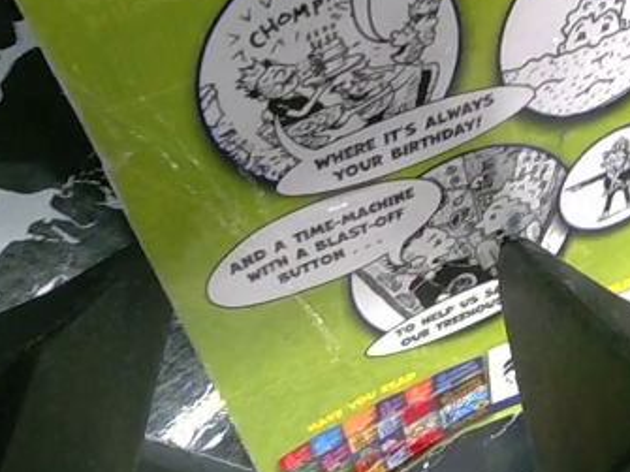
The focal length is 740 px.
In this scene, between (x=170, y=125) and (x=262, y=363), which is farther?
(x=262, y=363)

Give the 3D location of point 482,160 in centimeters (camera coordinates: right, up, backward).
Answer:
(2.9, 1.3, -12.6)

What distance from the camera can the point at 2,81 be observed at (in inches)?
4.65

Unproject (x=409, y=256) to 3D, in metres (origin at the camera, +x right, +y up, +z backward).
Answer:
(0.017, -0.004, -0.136)

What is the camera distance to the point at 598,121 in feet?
0.42

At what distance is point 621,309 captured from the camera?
103 millimetres

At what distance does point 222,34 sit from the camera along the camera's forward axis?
9.5 cm

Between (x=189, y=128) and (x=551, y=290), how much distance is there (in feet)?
0.20

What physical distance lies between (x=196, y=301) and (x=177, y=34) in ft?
0.16

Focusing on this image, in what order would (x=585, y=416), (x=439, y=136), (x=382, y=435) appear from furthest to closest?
(x=382, y=435)
(x=439, y=136)
(x=585, y=416)

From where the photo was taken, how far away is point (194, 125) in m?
0.10

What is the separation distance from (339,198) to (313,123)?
0.65 inches

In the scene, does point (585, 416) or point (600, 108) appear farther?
point (600, 108)

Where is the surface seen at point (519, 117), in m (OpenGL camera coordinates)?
(0.035, 0.020, -0.122)

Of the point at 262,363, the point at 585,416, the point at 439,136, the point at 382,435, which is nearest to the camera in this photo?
the point at 585,416

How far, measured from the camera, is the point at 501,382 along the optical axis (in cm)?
17.6

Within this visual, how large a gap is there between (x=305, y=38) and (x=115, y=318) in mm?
53

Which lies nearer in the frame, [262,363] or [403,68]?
[403,68]

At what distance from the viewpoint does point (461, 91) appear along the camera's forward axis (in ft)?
0.38

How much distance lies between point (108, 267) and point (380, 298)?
0.05 m

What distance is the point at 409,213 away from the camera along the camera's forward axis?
0.13m

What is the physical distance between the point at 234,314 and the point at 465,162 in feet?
0.16

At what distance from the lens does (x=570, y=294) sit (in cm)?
10.8
